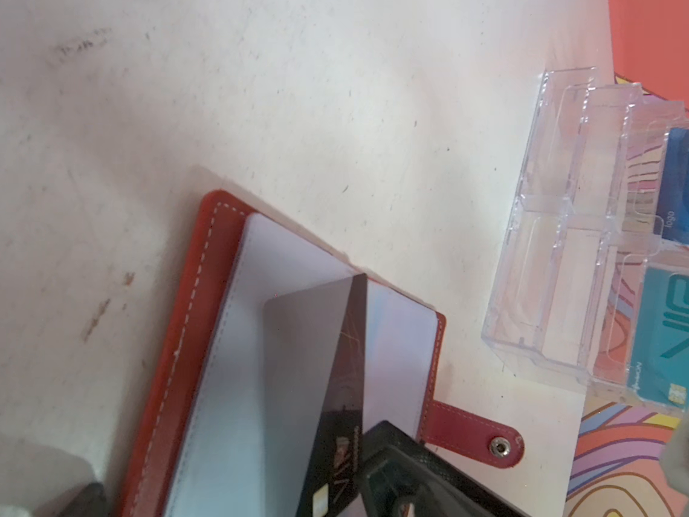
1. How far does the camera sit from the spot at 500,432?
20.5 cm.
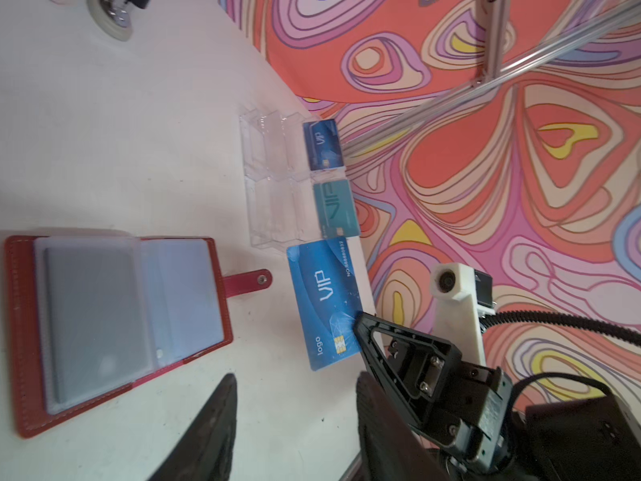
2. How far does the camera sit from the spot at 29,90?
16.9 cm.
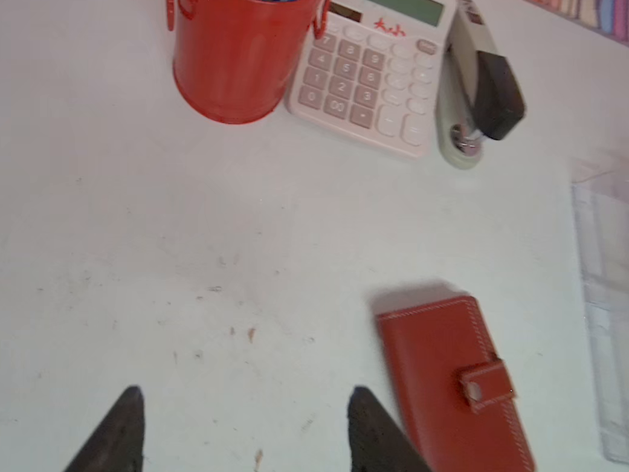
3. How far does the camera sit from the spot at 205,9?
20.8 cm.
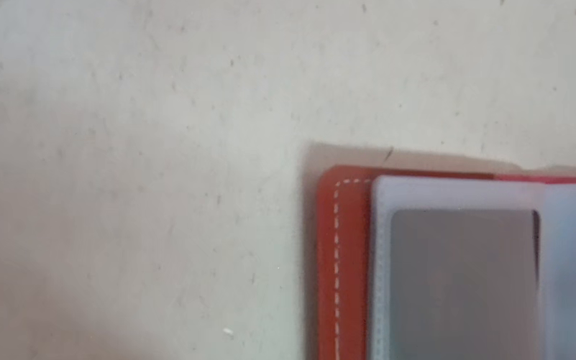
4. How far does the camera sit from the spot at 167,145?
8.9 cm.
